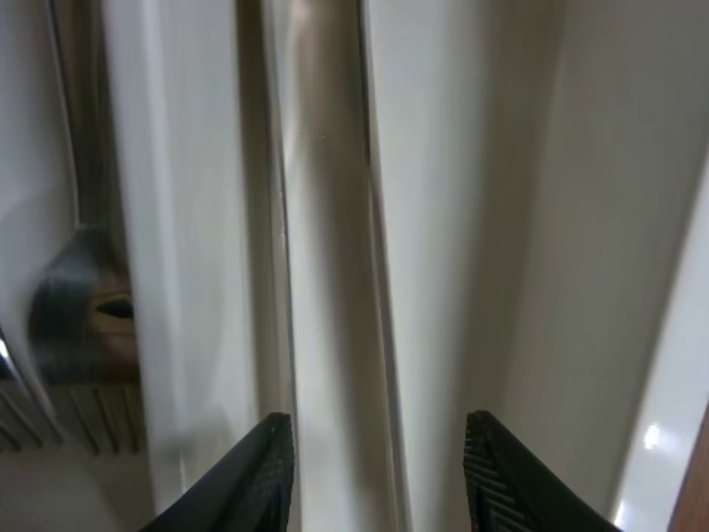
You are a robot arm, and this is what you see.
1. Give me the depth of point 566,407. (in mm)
122 mm
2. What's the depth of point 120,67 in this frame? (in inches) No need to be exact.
3 in
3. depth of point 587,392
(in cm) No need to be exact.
11 cm
